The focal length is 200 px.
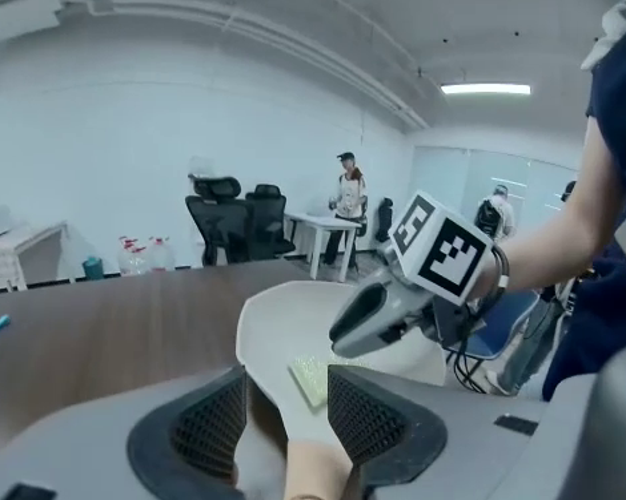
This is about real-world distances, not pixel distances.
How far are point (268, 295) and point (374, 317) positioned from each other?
195 mm

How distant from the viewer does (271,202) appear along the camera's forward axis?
2631 mm

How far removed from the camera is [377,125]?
12.953 feet

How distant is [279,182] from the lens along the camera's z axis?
2.79 meters

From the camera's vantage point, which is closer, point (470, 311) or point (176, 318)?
point (470, 311)

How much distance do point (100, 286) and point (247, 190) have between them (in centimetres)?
233.5

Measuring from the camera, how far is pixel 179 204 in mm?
2020

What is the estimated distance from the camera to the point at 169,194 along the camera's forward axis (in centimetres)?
193.5

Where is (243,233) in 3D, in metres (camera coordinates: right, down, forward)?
(-0.485, -0.123, 1.359)

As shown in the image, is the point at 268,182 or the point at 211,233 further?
the point at 268,182

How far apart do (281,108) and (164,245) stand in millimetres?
2374

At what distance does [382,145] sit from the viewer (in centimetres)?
416.3

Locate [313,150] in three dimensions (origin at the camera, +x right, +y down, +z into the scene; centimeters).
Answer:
(3.4, -155.0, 304.3)

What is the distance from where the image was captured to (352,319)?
0.796 feet

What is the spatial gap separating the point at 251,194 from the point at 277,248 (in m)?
0.81

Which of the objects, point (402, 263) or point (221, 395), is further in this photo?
point (402, 263)

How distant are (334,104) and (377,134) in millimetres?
1296

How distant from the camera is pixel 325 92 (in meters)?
2.95

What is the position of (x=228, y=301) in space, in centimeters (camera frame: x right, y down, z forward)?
(-20.5, 12.4, 45.2)

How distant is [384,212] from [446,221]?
4716 millimetres

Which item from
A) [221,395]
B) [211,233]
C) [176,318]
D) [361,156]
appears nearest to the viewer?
[221,395]

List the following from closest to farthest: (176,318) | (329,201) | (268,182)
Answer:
(176,318) < (268,182) < (329,201)

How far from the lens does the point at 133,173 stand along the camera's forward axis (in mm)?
1640
